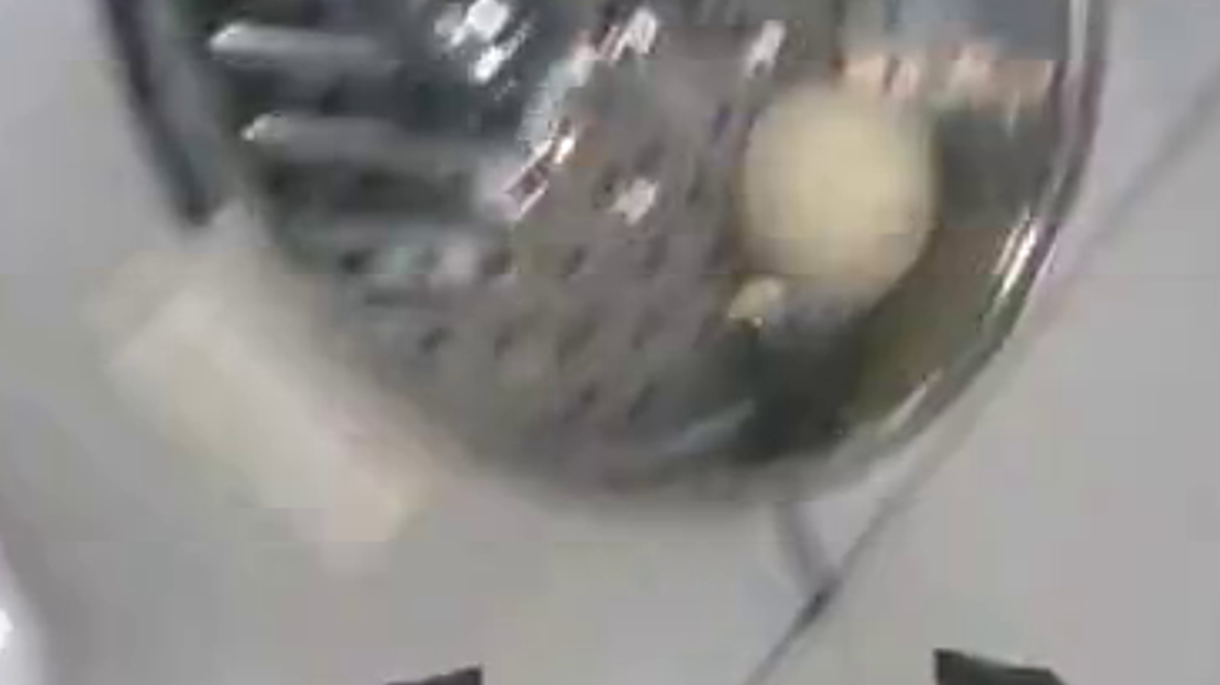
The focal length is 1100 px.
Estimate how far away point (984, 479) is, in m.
0.653
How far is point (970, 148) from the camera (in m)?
0.383
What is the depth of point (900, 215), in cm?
35.4
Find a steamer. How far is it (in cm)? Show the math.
Pixel: (589, 98)
Edges: (148, 145), (1087, 145)
Apparent span = 1087 - 148 = 939 px
Real span: about 28.0 cm
Distance = focal length * real span / apparent span = 1100 * 28.0 / 939 = 32.8 cm
